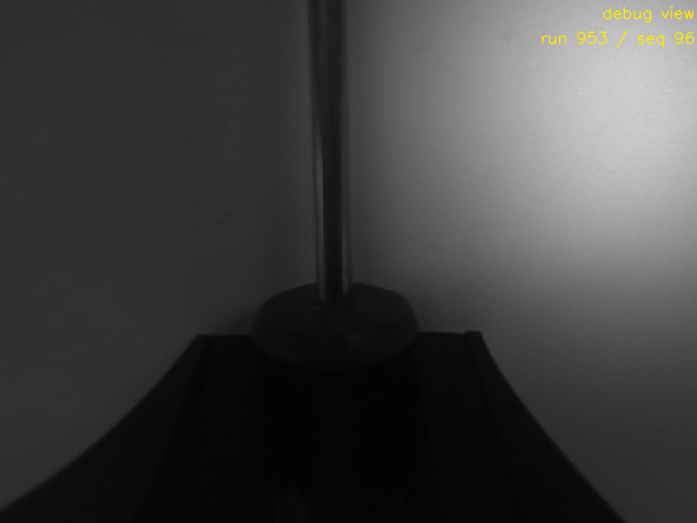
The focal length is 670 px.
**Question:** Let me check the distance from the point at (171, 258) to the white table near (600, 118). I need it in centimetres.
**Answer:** 8.3 centimeters

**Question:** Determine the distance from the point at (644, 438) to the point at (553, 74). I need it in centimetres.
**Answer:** 7.7 centimeters

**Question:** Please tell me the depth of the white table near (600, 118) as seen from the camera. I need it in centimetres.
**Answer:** 12.5 centimeters

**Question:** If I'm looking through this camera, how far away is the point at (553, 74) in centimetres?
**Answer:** 12.2 centimeters

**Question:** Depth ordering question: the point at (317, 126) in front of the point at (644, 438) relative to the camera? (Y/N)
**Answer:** Y

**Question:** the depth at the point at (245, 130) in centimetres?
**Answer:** 12.0 centimeters

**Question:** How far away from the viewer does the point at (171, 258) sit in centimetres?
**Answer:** 12.5 centimeters

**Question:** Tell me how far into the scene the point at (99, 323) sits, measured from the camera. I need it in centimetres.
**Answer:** 12.8 centimeters

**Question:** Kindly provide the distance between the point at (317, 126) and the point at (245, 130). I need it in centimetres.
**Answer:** 2.0 centimeters

